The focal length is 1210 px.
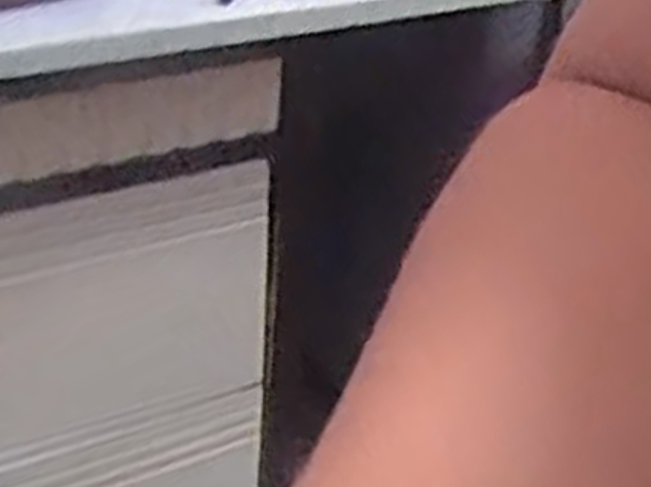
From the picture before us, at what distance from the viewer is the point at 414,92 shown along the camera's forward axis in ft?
2.422

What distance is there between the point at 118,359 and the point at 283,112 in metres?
0.175

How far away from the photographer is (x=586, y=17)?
31.7 centimetres

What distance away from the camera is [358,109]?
722 millimetres

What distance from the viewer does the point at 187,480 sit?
0.787m

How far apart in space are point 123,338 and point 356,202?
170 mm

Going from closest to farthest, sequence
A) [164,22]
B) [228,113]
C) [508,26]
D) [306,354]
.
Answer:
[164,22] < [228,113] < [508,26] < [306,354]

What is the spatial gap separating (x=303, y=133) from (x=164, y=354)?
0.516ft

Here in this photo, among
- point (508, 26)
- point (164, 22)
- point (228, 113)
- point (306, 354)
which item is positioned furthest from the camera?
point (306, 354)

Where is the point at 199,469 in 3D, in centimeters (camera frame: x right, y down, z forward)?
(-8.0, 14.4, 78.9)

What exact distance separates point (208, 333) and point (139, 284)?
6.3 centimetres

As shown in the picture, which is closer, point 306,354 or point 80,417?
point 80,417

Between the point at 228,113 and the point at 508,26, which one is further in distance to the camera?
the point at 508,26

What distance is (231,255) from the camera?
2.386 feet

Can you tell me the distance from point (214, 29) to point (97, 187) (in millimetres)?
116

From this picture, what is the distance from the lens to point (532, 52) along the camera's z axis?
0.758 meters

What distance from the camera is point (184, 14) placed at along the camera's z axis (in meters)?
0.593

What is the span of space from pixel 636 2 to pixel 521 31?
440 millimetres

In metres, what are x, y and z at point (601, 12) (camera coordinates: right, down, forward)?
(0.072, -0.060, 0.311)

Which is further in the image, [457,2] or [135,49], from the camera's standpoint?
[457,2]

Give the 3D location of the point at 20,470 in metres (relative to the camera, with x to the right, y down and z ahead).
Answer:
(-0.176, 0.131, 0.716)

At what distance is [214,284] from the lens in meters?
0.729

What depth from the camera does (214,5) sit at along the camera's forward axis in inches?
23.56
